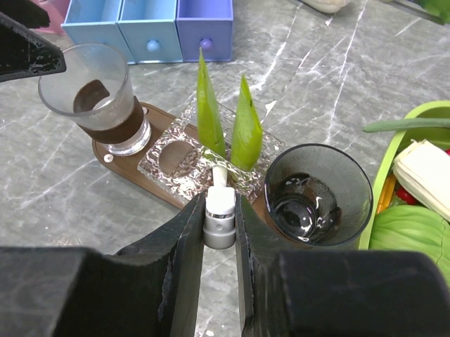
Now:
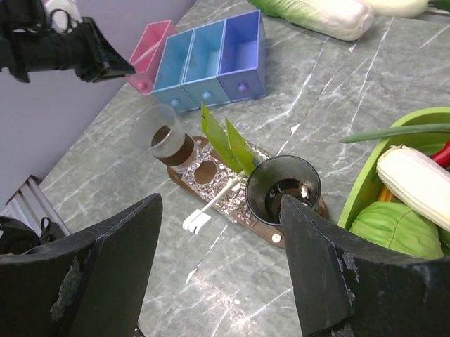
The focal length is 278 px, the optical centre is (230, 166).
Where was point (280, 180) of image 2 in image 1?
[291, 175]
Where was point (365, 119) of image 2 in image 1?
[349, 105]
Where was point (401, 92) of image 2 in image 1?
[382, 80]
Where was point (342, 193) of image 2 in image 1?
hidden
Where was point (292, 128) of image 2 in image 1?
[267, 106]
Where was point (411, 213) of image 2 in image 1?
[444, 221]
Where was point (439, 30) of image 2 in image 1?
[411, 21]
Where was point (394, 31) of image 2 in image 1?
[369, 13]
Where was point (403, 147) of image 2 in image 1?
[426, 142]
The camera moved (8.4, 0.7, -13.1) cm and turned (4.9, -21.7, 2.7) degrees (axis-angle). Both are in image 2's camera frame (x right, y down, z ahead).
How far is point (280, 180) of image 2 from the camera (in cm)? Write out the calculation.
In image 1: (291, 175)
Lens distortion: small
Corrected for the turn = (291, 175) rotated by (-4.9, 21.7, -2.7) degrees = (420, 197)
Parallax in x = 420 - 280 = 140 px
Pixels from centre = 420 - 230 = 190 px
Depth = (focal length × move right - pixels from centre × move ahead) / parallax = (278 × 8.4 - 190 × (-13.1)) / 140 = (2335.2 - (-2489)) / 140 = 4824.2 / 140 = 34.5 cm
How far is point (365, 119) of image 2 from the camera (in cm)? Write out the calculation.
In image 1: (349, 105)
Lens distortion: small
Corrected for the turn = (349, 105) rotated by (-4.9, 21.7, -2.7) degrees = (499, 106)
Parallax in x = 499 - 365 = 134 px
Pixels from centre = 499 - 230 = 269 px
Depth = (focal length × move right - pixels from centre × move ahead) / parallax = (278 × 8.4 - 269 × (-13.1)) / 134 = (2335.2 - (-3523.9)) / 134 = 5859.1 / 134 = 43.7 cm
